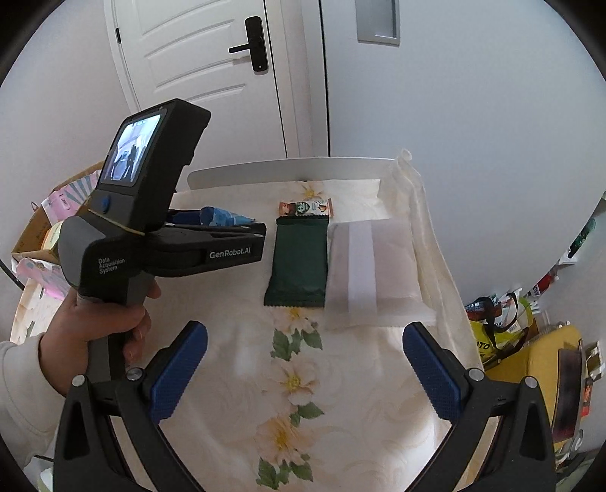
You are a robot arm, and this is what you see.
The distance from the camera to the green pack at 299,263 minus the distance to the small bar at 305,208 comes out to -4.0 centimetres.
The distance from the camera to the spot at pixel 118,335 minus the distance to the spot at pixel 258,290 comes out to -7.7 centimetres.
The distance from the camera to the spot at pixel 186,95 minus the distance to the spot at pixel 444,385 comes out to 74.1 centimetres.
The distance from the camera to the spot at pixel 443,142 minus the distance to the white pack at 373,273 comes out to 8.4 centimetres.
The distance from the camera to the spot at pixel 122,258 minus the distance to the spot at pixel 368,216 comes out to -14.7 centimetres.
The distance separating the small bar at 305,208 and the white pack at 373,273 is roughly 11.6 centimetres.
